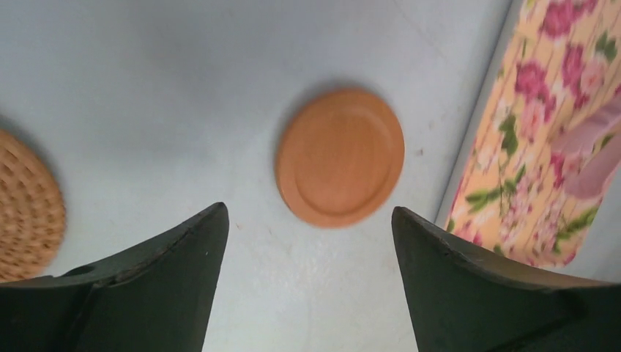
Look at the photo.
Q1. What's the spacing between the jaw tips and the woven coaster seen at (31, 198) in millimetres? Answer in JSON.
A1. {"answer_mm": 124}

